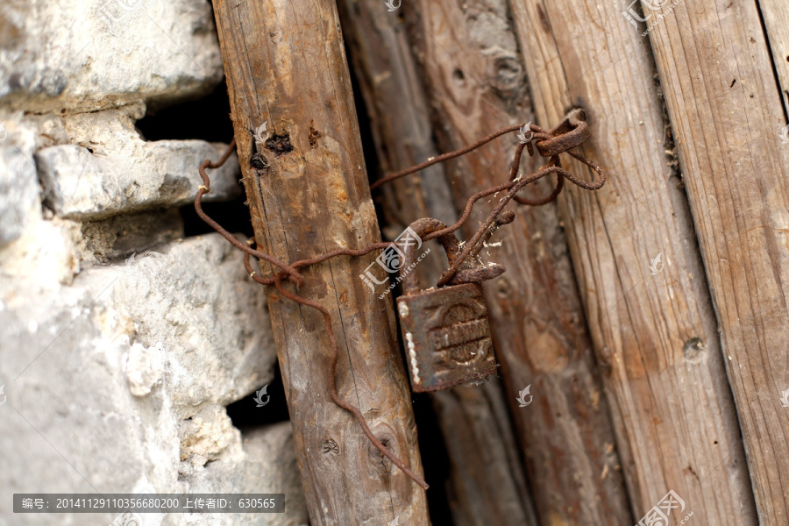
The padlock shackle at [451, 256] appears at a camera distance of 35.0 cm.
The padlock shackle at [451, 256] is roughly 3.5 cm across.
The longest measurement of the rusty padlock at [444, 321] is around 7.7 cm.
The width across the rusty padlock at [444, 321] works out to 3.9 cm.
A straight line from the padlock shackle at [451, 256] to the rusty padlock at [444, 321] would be 3.4 cm long.
